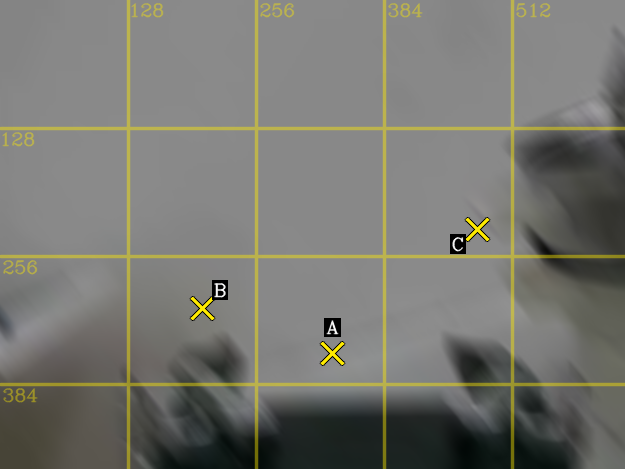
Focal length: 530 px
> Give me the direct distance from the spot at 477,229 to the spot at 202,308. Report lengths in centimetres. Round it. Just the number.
39
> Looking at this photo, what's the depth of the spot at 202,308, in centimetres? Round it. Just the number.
74
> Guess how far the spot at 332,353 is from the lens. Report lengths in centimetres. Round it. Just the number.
72
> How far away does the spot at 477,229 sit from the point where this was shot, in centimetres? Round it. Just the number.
69
